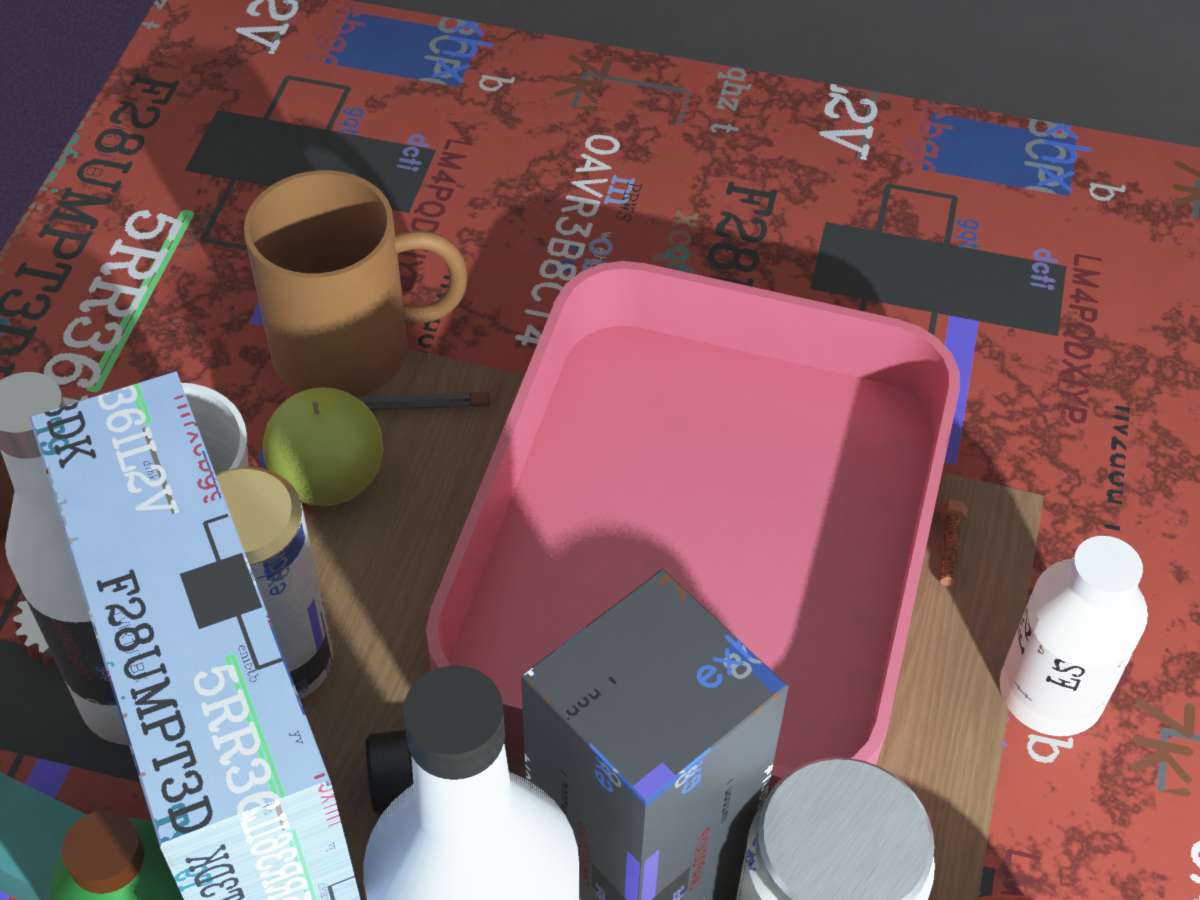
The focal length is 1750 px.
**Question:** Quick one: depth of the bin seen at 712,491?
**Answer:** Around 93.9cm

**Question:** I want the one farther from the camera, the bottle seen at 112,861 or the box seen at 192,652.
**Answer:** The bottle

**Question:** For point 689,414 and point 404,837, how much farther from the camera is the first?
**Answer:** Around 38.8cm

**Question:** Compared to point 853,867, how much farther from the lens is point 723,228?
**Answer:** Around 37.8cm

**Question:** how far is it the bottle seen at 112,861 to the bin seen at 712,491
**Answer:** Around 38.0cm

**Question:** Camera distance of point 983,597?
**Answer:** Around 90.5cm

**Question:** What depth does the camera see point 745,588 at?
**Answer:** Around 90.3cm

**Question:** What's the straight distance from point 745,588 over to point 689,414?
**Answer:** Around 11.6cm

